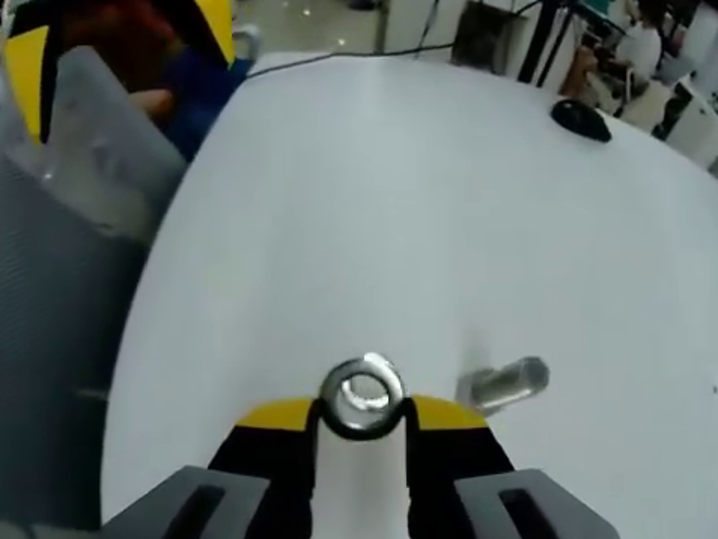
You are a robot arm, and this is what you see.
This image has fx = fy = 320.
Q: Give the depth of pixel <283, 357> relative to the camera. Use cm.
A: 18.4 cm
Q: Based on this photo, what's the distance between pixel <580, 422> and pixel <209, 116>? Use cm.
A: 74.8 cm
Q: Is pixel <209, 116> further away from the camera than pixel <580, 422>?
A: Yes
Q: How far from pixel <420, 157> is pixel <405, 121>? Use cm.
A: 5.6 cm
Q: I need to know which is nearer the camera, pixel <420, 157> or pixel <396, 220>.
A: Pixel <396, 220>
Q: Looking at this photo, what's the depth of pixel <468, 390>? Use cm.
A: 17.9 cm
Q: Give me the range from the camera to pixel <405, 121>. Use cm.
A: 29.9 cm
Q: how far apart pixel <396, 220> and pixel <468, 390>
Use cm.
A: 13.2 cm
